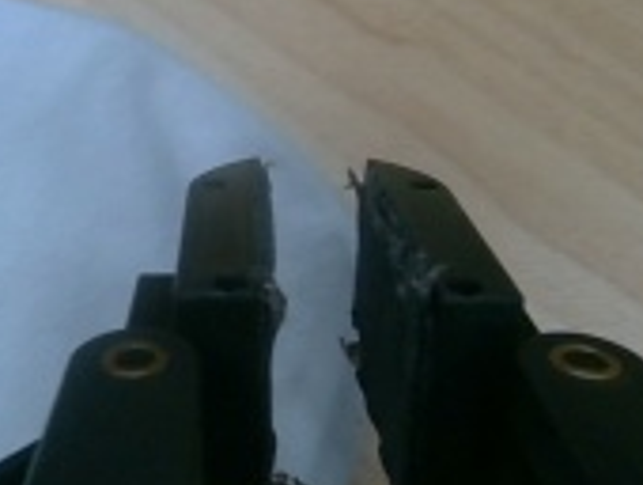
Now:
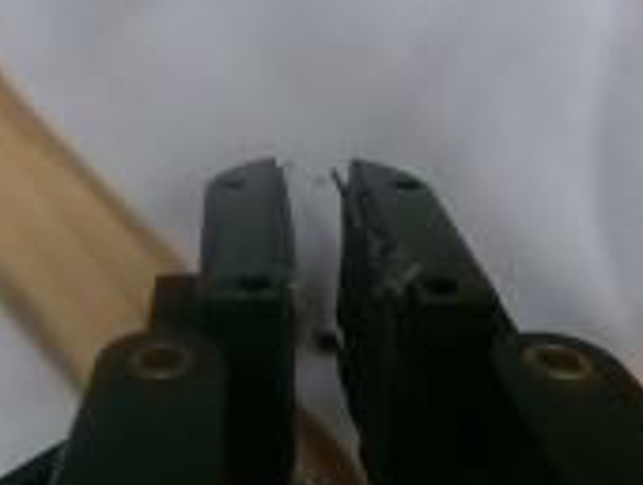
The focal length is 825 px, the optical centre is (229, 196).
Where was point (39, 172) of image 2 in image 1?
out of view
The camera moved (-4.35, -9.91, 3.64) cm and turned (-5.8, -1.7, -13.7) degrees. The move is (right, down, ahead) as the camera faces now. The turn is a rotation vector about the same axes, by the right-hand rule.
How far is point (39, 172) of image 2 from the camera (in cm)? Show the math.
Same point in image 1: out of view, so can't triangulate
Depth by eye ≈ 12.7 cm
